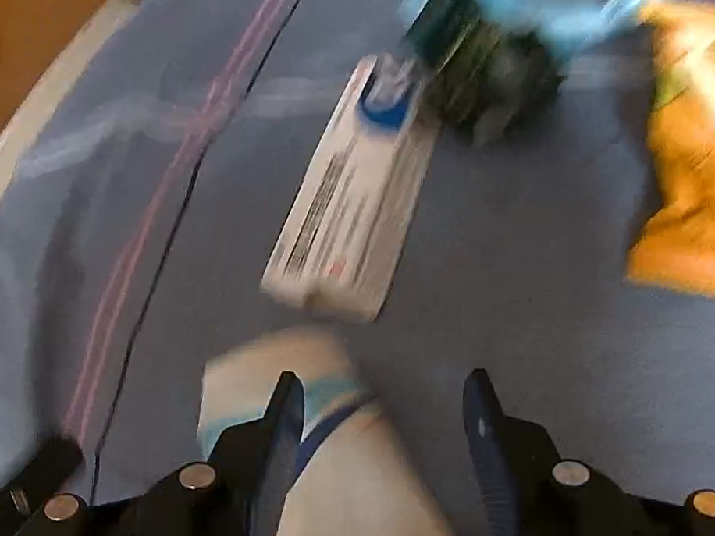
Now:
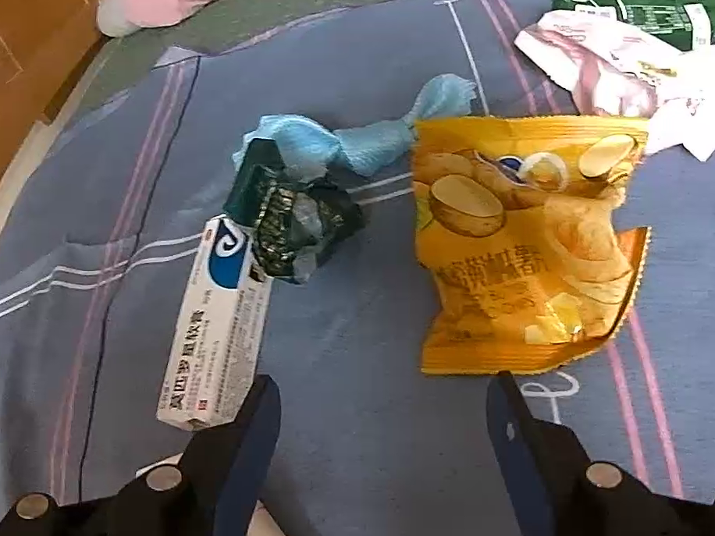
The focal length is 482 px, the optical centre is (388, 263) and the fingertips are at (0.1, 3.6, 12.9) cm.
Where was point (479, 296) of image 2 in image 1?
out of view
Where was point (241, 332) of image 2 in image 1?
[395, 193]
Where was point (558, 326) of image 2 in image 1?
out of view
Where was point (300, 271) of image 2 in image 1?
[480, 135]
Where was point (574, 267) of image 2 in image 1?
out of view
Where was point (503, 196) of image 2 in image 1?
out of view
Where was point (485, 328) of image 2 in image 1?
out of view
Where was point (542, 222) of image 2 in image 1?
out of view
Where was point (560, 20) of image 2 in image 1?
out of view
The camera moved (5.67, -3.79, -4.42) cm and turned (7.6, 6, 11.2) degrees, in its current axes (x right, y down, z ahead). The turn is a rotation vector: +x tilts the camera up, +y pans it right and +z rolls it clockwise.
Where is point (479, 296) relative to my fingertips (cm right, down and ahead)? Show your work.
Match in image 1: out of view, so can't triangulate
Depth ~ 19.5 cm
Right of the camera = (x - centre x) * depth / focal length = (479 - 388) * 19.5 / 482 = 3.7 cm
Down from the camera = (y - centre y) * depth / focal length = (296 - 263) * 19.5 / 482 = 1.3 cm
From the fingertips = (right, down, depth) - fingertips = (3.7, 1.3, 19.5) - (0.1, 3.6, 12.9) = (3.6, -2.3, 6.6) cm
Is that point where the fingertips would close? no
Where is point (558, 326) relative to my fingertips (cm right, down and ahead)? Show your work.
Match in image 1: out of view, so can't triangulate
Depth ~ 19.0 cm
Right of the camera ~ 7.0 cm
Down from the camera ~ 2.6 cm
From the fingertips = (right, down, depth) - fingertips = (7.0, 2.6, 19.0) - (0.1, 3.6, 12.9) = (6.9, -1.0, 6.1) cm
Is that point where the fingertips would close? no
